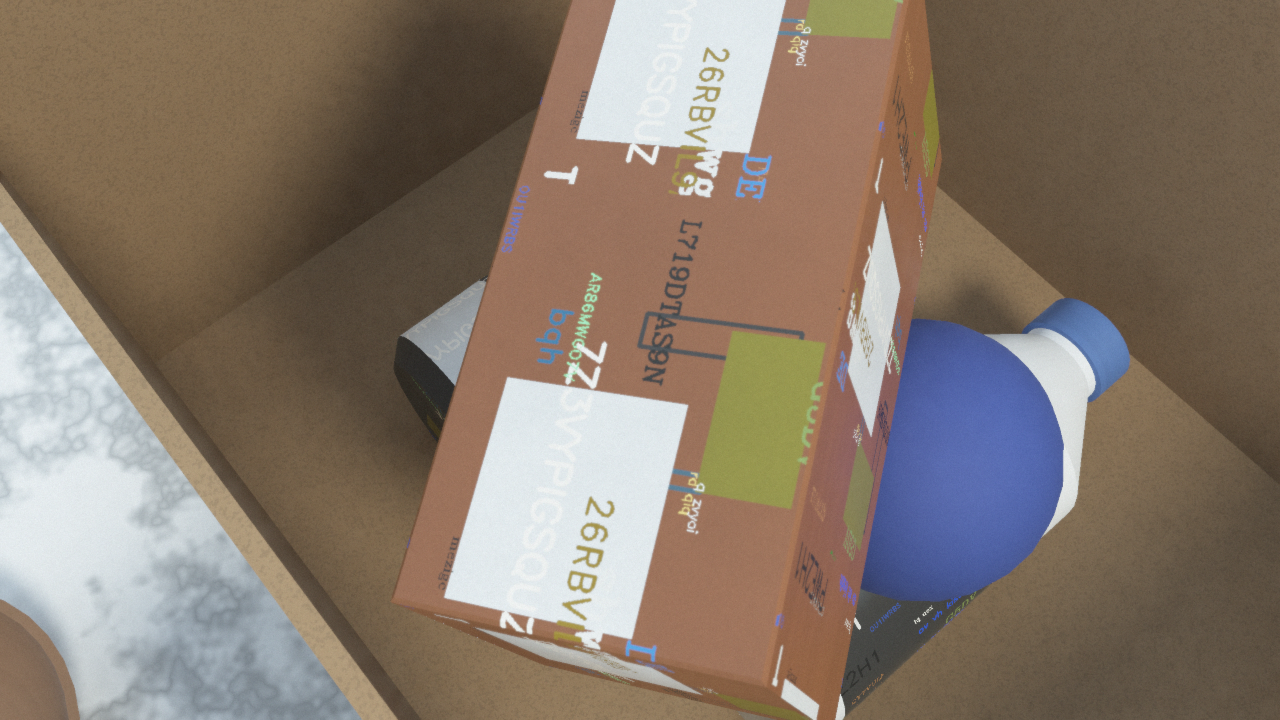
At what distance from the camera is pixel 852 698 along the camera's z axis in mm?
332

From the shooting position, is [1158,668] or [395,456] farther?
[395,456]

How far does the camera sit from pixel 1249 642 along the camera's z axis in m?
0.38

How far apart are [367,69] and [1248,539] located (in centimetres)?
31.1

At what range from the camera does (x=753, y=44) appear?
224mm

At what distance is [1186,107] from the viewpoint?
0.34m

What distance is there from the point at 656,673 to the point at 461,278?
250 millimetres

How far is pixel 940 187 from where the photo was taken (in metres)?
0.45

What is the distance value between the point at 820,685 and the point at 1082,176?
8.72 inches

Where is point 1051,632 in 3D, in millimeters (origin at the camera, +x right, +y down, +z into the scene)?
(124, 82, 383)

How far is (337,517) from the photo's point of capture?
0.40 metres

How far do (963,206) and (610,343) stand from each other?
0.27 m

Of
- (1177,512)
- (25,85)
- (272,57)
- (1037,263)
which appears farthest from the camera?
(1037,263)

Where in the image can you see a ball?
(962, 468)

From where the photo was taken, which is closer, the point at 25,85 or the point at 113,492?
the point at 25,85

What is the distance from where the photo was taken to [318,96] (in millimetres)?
389

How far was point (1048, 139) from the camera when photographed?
391mm

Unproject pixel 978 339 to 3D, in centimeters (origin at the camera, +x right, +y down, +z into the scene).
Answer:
(7.7, -0.5, 28.8)
